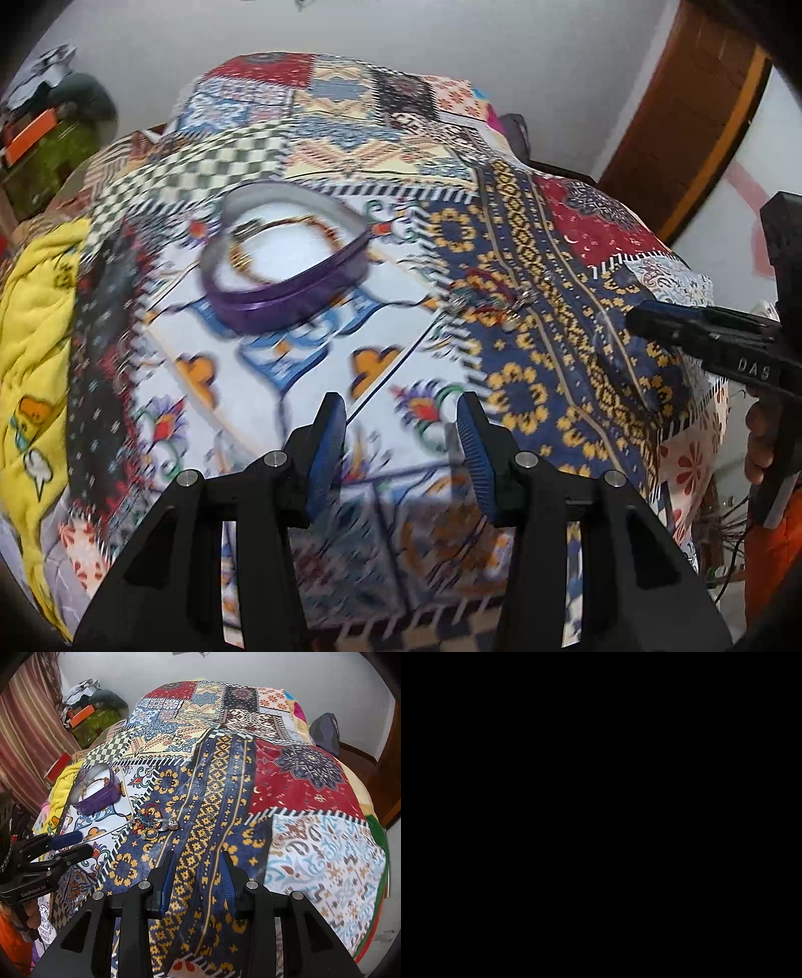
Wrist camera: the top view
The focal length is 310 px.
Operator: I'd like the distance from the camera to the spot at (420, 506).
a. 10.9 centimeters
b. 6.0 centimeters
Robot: a
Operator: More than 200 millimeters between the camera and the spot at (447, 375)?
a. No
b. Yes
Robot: a
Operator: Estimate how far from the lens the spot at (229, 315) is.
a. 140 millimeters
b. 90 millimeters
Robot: a
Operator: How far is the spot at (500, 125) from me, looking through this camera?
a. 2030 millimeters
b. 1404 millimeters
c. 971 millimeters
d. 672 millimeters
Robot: d
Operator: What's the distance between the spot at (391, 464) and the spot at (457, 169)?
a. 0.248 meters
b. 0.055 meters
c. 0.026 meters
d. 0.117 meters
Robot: a
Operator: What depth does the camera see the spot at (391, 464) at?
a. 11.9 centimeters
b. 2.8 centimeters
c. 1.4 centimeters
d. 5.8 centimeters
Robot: a
